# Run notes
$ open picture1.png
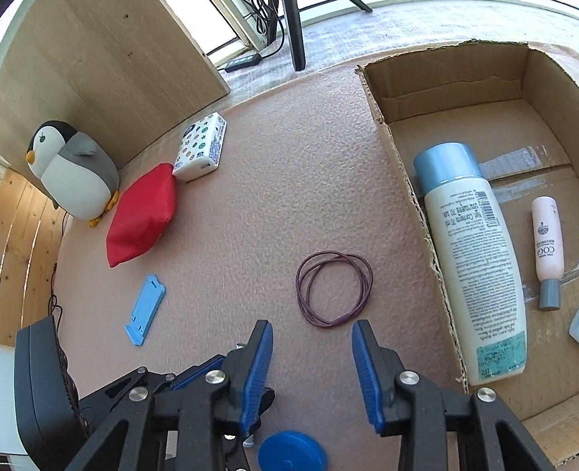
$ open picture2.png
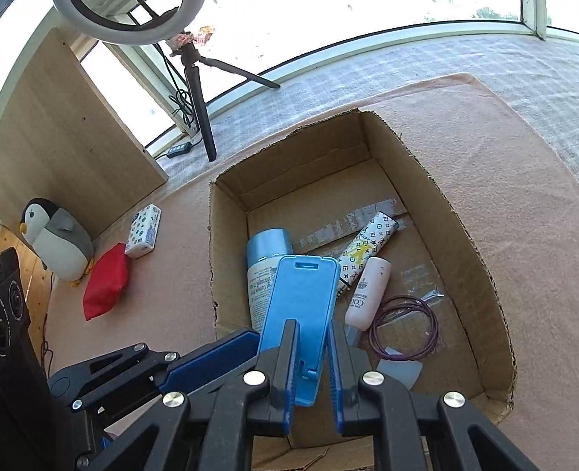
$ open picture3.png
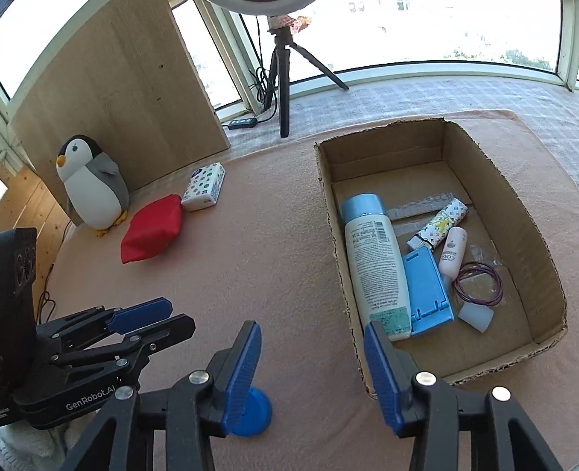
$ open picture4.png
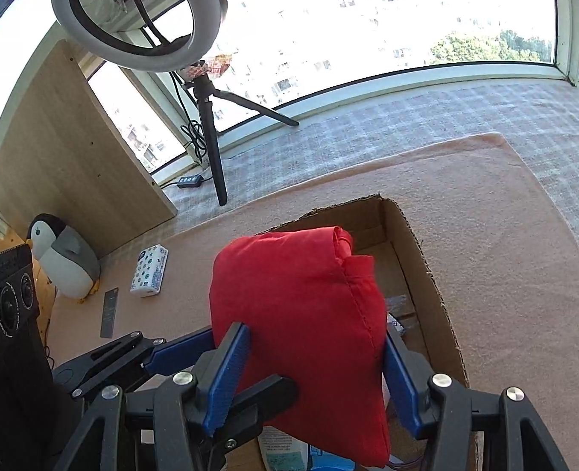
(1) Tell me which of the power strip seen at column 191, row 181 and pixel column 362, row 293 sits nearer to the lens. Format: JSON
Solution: {"estimate": "pixel column 362, row 293"}
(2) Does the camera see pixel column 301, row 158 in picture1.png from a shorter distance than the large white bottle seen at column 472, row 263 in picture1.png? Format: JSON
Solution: {"estimate": false}
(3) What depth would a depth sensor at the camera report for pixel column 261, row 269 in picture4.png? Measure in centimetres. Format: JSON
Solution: {"estimate_cm": 11.6}
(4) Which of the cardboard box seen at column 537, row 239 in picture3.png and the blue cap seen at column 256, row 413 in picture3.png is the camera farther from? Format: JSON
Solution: {"estimate": "blue cap"}
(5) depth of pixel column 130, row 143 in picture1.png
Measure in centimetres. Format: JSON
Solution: {"estimate_cm": 38.7}
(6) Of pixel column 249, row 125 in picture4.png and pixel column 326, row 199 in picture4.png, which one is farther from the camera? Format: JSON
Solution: {"estimate": "pixel column 249, row 125 in picture4.png"}
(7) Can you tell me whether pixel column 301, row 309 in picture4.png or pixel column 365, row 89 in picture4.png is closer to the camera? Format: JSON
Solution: {"estimate": "pixel column 301, row 309 in picture4.png"}
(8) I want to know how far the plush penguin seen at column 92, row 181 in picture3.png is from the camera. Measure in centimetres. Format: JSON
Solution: {"estimate_cm": 39.7}
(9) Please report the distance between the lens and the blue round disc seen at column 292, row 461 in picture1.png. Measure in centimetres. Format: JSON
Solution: {"estimate_cm": 12.8}
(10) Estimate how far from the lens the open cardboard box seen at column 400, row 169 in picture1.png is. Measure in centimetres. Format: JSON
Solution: {"estimate_cm": 11.5}
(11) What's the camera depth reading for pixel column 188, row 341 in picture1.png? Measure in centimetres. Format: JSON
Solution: {"estimate_cm": 21.6}
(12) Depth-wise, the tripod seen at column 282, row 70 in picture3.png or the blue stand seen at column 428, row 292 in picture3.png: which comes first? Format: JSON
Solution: {"estimate": "blue stand"}
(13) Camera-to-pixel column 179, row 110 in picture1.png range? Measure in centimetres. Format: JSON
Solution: {"estimate_cm": 35.2}
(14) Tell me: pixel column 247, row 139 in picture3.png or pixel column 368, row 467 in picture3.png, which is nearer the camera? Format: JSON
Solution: {"estimate": "pixel column 368, row 467 in picture3.png"}
